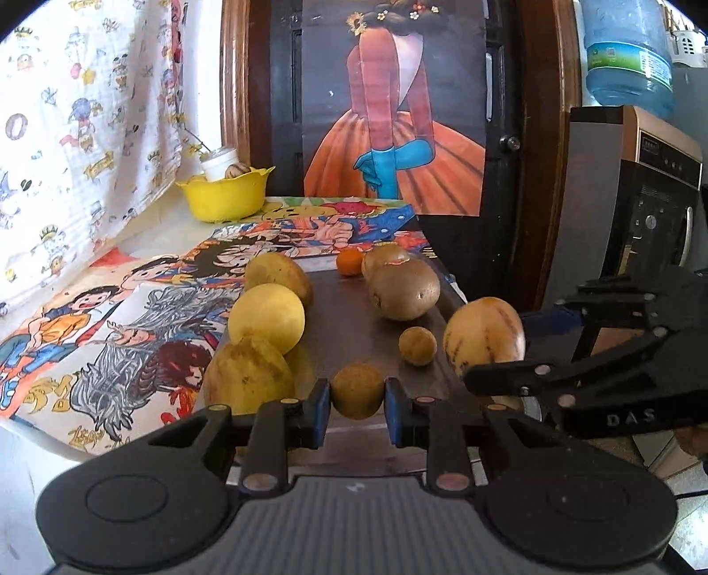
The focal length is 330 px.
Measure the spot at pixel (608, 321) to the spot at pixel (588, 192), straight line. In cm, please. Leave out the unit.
67.1
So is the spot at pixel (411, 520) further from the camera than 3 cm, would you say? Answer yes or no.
yes
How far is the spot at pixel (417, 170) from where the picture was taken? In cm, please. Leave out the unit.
97.0
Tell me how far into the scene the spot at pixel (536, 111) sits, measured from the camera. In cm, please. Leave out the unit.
76.7
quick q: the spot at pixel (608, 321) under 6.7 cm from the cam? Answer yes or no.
no
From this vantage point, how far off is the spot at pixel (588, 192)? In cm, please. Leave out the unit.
60.6
